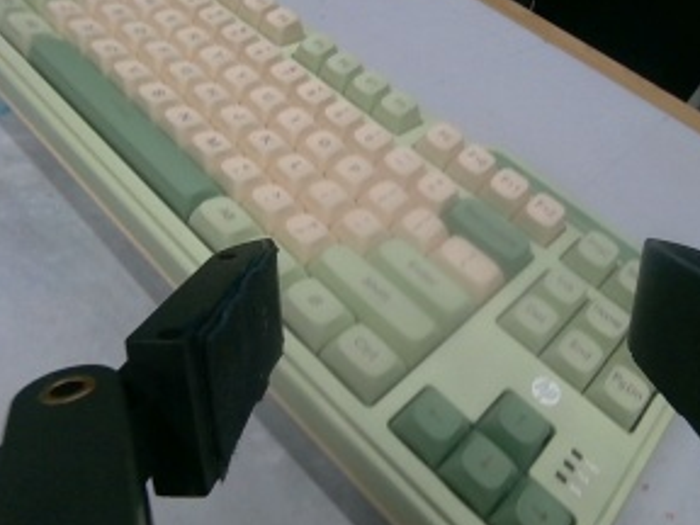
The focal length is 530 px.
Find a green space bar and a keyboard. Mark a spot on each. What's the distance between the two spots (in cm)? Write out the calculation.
Green space bar: at (149, 151), depth: about 19.8 cm
Keyboard: at (460, 382), depth: about 17.1 cm
Gap across the image: about 14.0 cm
Depth gap = 19.8 - 17.1 = 2.7 cm
Distance = sqrt(gap across the image^2 + depth gap^2) = sqrt(14.0^2 + 2.7^2) = 14.3 cm
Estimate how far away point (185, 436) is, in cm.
6.8
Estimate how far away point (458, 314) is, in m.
0.18
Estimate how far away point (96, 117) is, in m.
0.21
